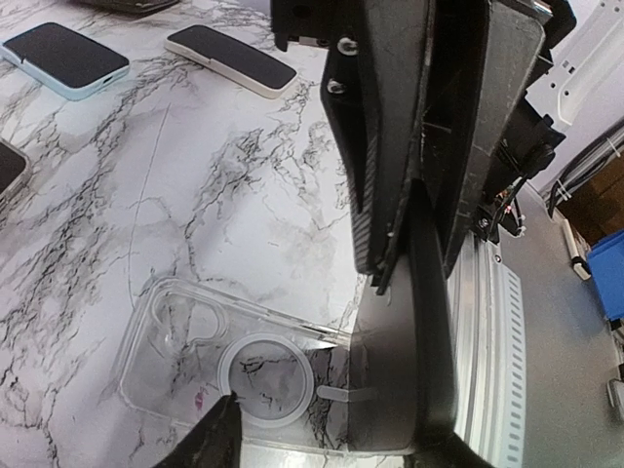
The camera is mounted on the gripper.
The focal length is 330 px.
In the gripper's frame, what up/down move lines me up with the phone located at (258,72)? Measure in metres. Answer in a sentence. Move 0.118 m up.
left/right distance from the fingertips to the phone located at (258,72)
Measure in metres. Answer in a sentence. My estimate is 0.064 m to the left.
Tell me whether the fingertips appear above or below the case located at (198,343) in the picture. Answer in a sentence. In the picture, the fingertips are below the case located at (198,343).
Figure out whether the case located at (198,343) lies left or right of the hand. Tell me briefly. left
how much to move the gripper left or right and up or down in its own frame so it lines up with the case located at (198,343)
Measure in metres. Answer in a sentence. Shift 0.066 m to the left and 0.031 m down.
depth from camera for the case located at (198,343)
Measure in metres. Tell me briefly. 0.164 m.
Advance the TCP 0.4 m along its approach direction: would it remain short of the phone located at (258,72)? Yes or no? No
